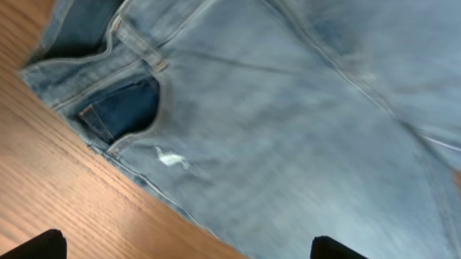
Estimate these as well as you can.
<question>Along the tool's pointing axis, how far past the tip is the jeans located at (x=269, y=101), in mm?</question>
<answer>191 millimeters</answer>
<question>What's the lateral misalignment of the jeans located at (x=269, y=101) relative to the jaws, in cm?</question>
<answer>7.6 centimeters right</answer>
